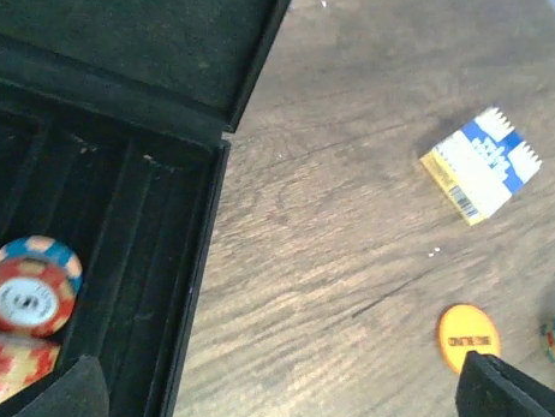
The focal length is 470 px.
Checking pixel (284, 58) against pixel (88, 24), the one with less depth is pixel (88, 24).
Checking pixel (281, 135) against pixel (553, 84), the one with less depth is pixel (281, 135).
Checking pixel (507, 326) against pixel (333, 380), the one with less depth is pixel (333, 380).
